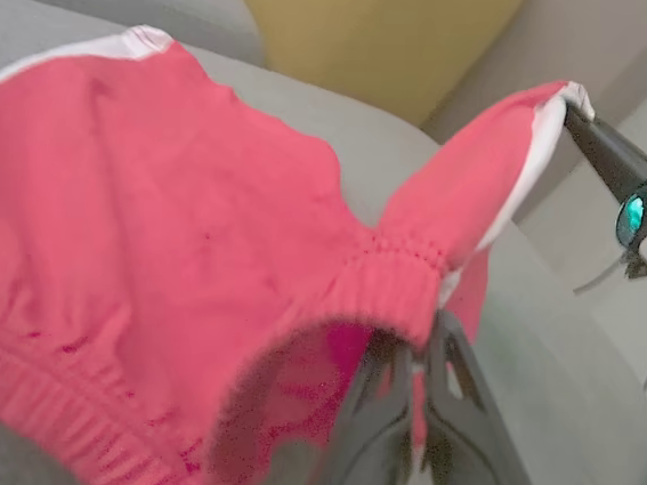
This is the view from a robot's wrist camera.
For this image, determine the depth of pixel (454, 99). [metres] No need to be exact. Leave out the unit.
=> 0.92
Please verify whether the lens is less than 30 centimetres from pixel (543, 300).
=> no
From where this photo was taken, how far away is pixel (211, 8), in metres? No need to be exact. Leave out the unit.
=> 0.70
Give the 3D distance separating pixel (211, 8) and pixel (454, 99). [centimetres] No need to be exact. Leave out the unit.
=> 41
